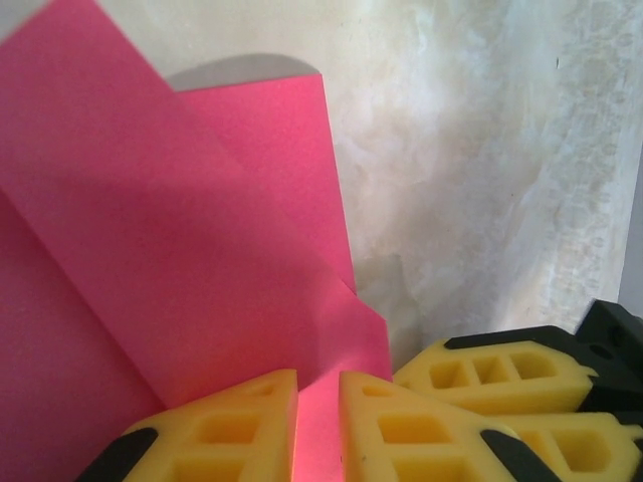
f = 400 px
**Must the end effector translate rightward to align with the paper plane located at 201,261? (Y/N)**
N

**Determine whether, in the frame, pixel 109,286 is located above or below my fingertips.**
above

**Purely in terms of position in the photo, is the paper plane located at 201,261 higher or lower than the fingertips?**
higher

